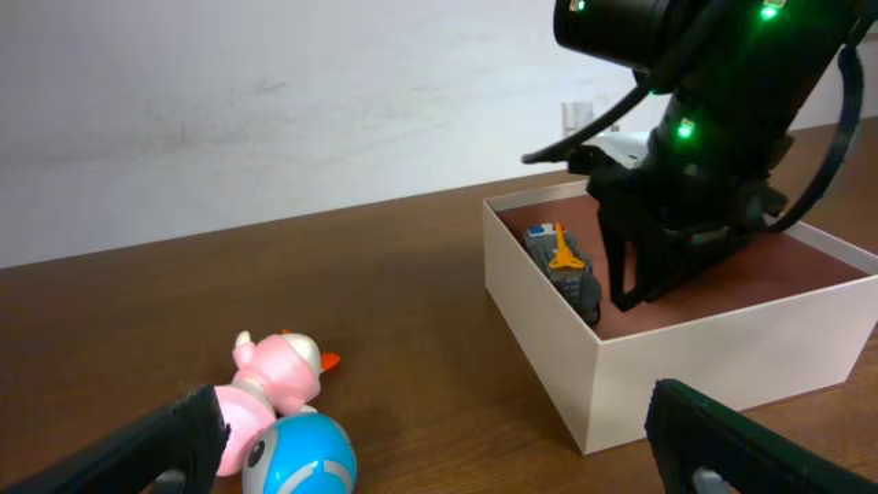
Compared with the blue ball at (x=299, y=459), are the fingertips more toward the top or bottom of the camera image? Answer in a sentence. The fingertips are nearer the top of the camera image than the blue ball at (x=299, y=459).
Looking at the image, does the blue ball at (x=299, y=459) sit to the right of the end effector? nope
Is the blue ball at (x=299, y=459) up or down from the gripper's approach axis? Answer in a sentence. To aim directly at the blue ball at (x=299, y=459), the end effector must shift, in its own frame, down.
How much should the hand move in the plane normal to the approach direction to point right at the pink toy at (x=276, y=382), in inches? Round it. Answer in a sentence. The alignment correction needed for the pink toy at (x=276, y=382) in gripper coordinates is 4 in left and 6 in down.
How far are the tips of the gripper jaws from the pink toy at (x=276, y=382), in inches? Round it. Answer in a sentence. From the end effector fingertips to the pink toy at (x=276, y=382) it is 9 in.
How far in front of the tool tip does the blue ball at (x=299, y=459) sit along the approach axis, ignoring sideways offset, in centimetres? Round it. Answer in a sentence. The gripper's remaining advance to be level with the blue ball at (x=299, y=459) is 8 cm.
